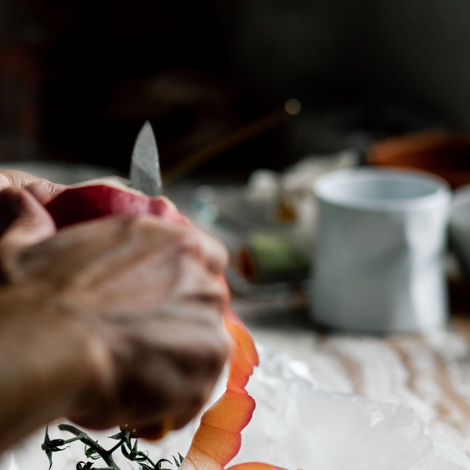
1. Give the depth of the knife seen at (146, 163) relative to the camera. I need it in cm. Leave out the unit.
53.9
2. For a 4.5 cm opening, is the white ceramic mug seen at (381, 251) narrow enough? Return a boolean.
False
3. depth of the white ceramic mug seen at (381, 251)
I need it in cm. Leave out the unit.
81.5
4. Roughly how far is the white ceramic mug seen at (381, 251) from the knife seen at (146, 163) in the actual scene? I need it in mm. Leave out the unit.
309
